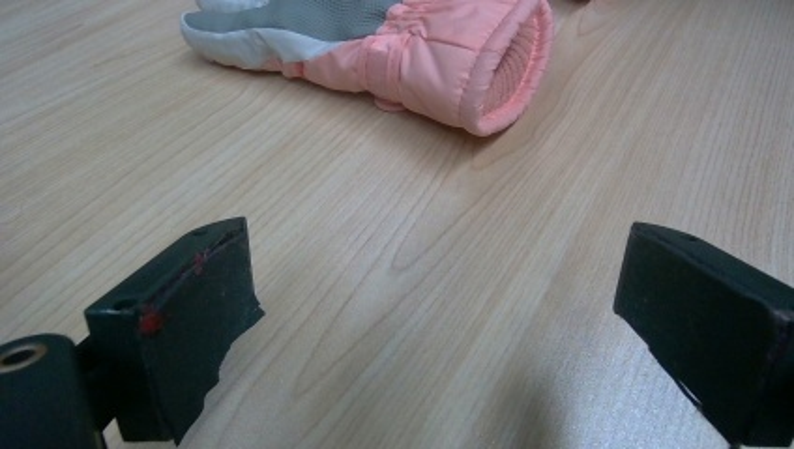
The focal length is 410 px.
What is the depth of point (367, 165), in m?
0.17
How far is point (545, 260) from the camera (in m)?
0.14
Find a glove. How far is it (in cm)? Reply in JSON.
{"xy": [448, 57], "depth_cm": 16.0}
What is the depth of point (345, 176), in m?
0.17
